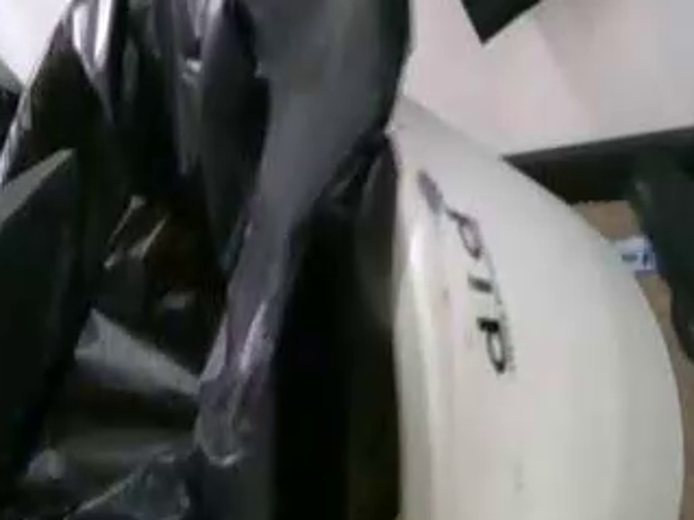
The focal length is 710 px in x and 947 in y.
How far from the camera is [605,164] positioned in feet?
1.986

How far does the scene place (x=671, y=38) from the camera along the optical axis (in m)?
0.507

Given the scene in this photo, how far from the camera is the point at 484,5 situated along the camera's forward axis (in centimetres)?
47.6

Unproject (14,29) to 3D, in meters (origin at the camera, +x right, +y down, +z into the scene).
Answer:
(-0.388, -0.200, 0.771)

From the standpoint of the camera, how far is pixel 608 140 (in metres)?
0.596

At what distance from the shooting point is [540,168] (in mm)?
634

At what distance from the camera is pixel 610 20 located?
0.512 m

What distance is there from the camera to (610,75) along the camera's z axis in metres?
0.547

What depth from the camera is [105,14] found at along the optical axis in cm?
23.3

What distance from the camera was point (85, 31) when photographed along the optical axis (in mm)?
240

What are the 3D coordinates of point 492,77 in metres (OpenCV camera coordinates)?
(0.117, -0.113, 0.587)
